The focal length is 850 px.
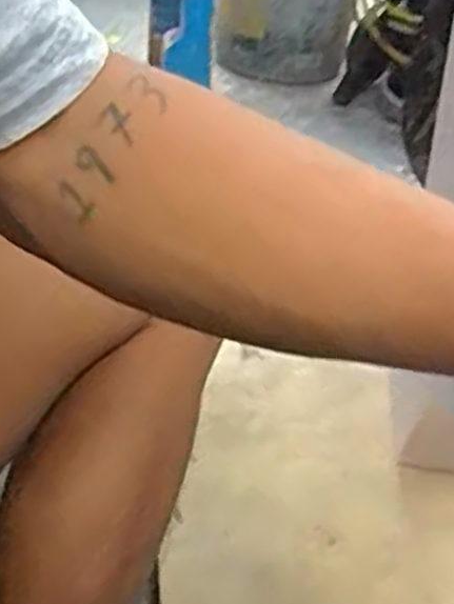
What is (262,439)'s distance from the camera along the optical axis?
79.3 cm

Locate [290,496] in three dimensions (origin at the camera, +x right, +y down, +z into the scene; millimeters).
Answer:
(55, 167, 751)

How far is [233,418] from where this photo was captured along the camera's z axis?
2.655 feet

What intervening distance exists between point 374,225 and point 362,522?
1.701 ft

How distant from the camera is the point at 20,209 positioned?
300mm

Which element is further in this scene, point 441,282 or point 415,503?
point 415,503

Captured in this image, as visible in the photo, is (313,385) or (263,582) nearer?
(263,582)

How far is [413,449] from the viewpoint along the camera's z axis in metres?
0.79

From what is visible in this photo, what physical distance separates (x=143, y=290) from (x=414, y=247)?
95 millimetres

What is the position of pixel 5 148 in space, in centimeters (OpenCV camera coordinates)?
(-7.6, -5.3, 29.0)

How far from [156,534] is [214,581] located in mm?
156

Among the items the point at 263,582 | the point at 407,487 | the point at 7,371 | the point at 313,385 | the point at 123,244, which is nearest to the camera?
the point at 123,244

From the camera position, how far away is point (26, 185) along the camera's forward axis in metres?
0.29

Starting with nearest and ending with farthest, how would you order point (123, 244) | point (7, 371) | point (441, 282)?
1. point (441, 282)
2. point (123, 244)
3. point (7, 371)

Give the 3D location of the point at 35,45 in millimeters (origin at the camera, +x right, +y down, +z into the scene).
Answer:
(-63, -84, 275)

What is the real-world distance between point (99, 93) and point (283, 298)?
0.10 meters

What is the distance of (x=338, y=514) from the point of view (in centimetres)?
73.6

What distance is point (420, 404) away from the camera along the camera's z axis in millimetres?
815

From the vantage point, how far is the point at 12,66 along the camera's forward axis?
0.27 meters

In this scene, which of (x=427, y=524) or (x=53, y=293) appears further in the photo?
(x=427, y=524)

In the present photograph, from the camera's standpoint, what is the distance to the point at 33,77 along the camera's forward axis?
0.28 metres

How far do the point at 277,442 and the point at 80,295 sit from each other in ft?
1.21

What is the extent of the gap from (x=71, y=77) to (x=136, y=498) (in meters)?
0.32
